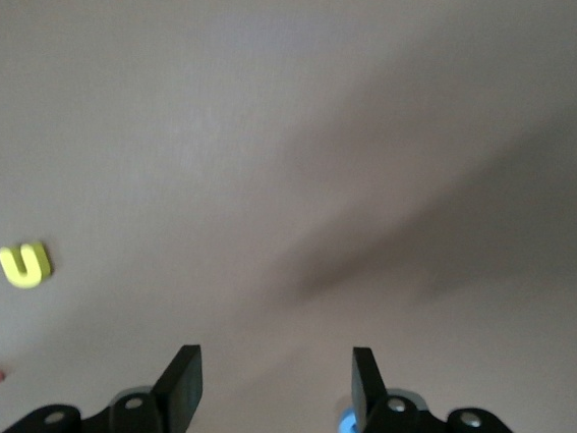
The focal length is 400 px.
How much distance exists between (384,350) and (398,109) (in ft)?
0.45

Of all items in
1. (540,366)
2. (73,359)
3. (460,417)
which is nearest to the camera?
(460,417)

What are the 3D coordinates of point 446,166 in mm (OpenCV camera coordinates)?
(80, -25, 197)

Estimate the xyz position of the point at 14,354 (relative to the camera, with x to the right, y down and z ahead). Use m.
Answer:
(-0.180, 0.091, 0.263)

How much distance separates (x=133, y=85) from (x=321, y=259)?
135 mm

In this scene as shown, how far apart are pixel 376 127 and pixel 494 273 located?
0.10m

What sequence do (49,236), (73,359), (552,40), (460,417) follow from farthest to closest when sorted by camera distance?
(73,359) → (49,236) → (552,40) → (460,417)

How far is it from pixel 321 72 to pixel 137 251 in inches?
5.63

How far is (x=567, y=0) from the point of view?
171 mm

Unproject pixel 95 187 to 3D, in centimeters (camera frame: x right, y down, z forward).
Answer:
(-10.9, -1.6, 22.6)

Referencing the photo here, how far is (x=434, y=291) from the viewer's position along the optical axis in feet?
0.70

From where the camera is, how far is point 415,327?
220 mm

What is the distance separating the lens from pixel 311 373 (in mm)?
237

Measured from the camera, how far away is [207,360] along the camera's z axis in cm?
24.4

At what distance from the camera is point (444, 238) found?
8.10 inches

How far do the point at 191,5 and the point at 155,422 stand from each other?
18.2 centimetres

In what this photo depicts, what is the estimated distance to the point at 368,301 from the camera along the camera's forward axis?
220 millimetres

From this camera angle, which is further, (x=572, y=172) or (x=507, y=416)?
(x=507, y=416)

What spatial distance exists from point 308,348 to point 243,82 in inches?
6.06

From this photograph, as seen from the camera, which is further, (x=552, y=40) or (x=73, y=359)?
(x=73, y=359)

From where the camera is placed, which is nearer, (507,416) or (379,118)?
(379,118)

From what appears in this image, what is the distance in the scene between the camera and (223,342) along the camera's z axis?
24.0cm

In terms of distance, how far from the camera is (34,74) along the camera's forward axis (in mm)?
214
